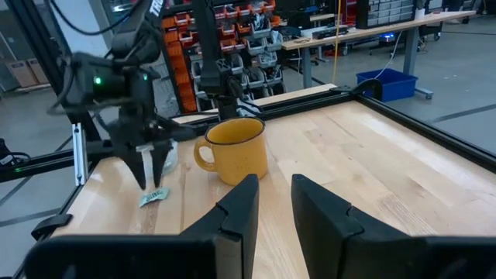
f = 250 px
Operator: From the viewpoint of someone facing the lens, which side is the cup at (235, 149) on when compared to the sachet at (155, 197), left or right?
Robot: Left
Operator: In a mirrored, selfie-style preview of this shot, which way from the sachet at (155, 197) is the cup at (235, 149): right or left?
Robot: Left
